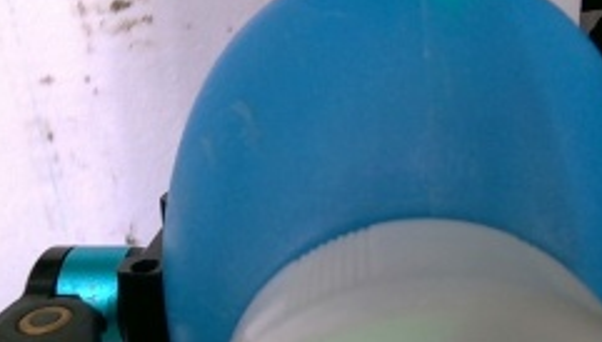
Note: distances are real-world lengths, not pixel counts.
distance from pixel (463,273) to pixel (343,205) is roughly 2.5 cm
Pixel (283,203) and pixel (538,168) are 4.1 cm apart.
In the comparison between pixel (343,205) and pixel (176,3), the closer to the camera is pixel (343,205).
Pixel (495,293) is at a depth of 6.0 cm.
